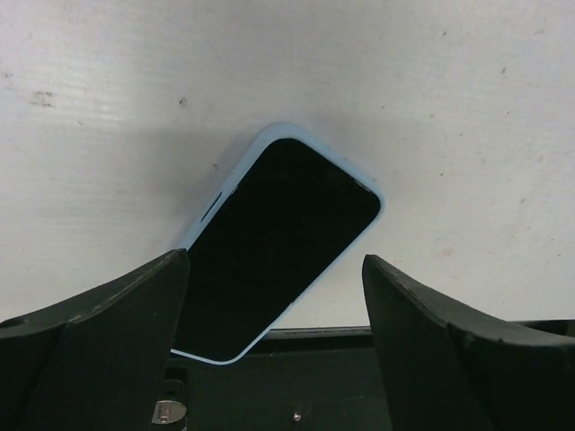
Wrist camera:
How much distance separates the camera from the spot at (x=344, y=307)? That's 0.233m.
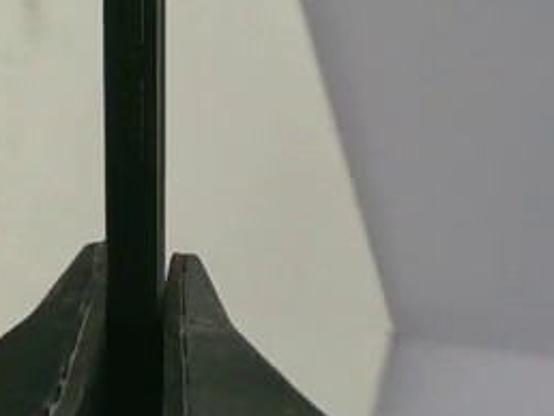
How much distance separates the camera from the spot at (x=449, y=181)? That's 0.761m.
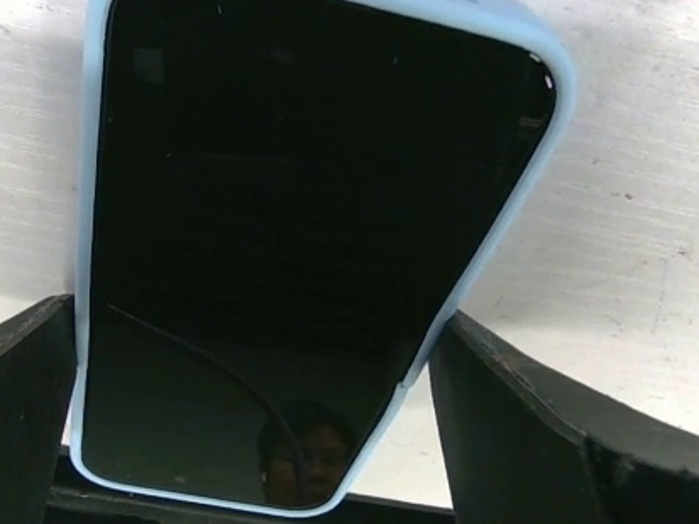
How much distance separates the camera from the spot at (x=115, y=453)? That's 0.162m.
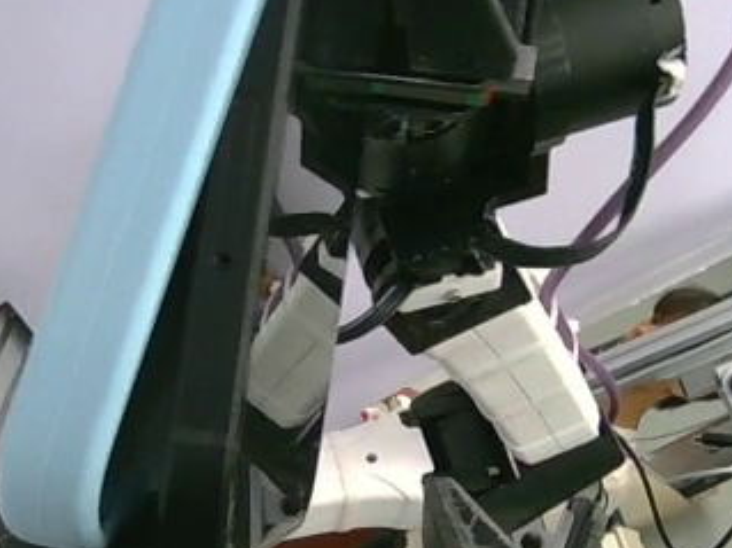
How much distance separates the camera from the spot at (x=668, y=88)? That's 0.297m.
